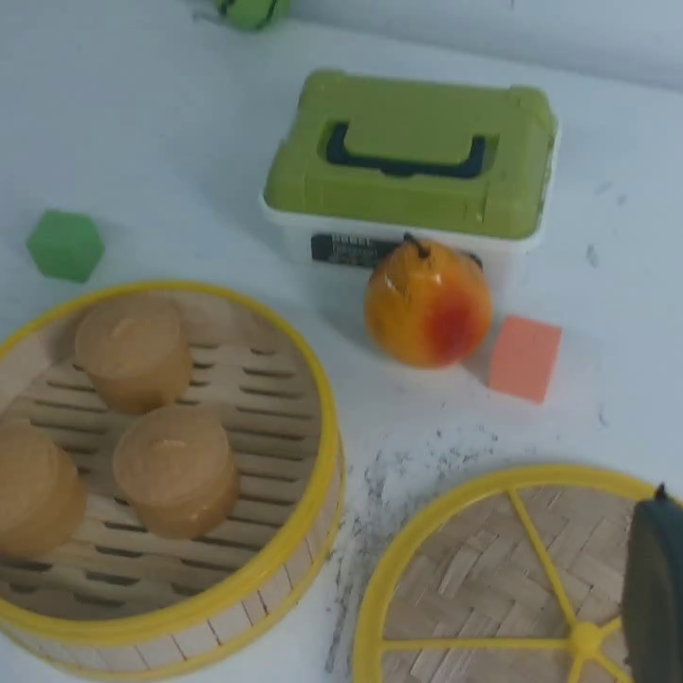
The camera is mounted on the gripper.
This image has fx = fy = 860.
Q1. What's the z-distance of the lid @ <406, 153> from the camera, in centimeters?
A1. About 57.3 centimeters

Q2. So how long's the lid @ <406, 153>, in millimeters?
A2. About 178 millimeters

